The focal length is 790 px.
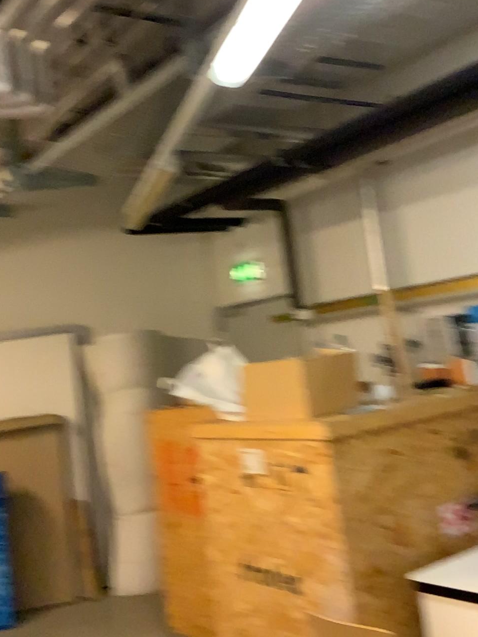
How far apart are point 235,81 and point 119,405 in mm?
2501

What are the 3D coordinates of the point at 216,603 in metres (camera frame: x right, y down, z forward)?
(-0.10, 1.26, 3.61)

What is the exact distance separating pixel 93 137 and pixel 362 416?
191 cm

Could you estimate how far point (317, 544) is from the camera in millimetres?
3397

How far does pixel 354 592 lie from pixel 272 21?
228 centimetres

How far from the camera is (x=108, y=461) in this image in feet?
16.4

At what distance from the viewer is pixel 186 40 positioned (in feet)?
14.6

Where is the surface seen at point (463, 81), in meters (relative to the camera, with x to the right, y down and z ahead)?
(1.12, -1.19, 3.94)

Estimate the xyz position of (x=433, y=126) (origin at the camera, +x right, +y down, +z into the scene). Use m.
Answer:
(1.03, -1.02, 4.18)

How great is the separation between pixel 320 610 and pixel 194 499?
2.41ft

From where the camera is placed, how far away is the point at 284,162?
4.89 m

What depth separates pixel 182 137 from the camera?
3.90 metres

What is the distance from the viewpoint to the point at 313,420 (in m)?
3.47

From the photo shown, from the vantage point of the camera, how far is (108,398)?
5.01 metres

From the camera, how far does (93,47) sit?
4.02m

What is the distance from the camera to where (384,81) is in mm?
3877
